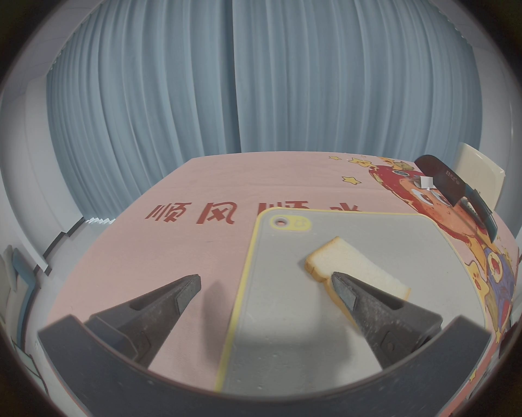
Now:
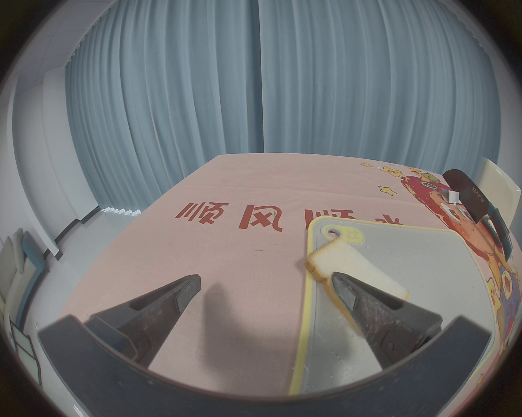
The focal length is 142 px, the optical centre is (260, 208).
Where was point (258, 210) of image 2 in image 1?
[216, 206]
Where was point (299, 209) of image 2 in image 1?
[254, 203]
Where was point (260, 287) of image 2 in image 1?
[205, 272]
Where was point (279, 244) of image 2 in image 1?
[228, 235]
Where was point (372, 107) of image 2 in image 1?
[346, 102]
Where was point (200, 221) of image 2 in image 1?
[165, 220]
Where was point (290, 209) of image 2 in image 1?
[246, 204]
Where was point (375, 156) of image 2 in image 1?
[351, 150]
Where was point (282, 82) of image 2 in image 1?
[256, 83]
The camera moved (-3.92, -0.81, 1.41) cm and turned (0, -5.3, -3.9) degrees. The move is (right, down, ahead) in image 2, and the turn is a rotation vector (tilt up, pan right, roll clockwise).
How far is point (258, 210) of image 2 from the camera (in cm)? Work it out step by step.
Same point in image 1: (216, 206)
Lens distortion: small
With the camera's turn undone = (216, 206) rotated by (0, 5.3, 3.9) degrees = (230, 204)
Shift in x = 230 - 258 = -28 px
Pixels from centre = 230 - 260 = -30 px
Depth = (focal length * move right - pixels from centre * move ahead) / shift = (142 * (-3.92) - (-30) * 1.41) / (-28) = (-556.64 - (-42.3)) / (-28) = -514.34 / (-28) = 18.4 cm
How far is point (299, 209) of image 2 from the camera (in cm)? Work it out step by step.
Same point in image 1: (254, 203)
Lens distortion: small
With the camera's turn undone = (254, 203) rotated by (0, 5.3, 3.9) degrees = (267, 203)
Shift in x = 267 - 299 = -32 px
Pixels from centre = 267 - 260 = 7 px
Depth = (focal length * move right - pixels from centre * move ahead) / shift = (142 * (-3.92) - 7 * 1.41) / (-32) = (-556.64 - 9.87) / (-32) = -566.51 / (-32) = 17.7 cm
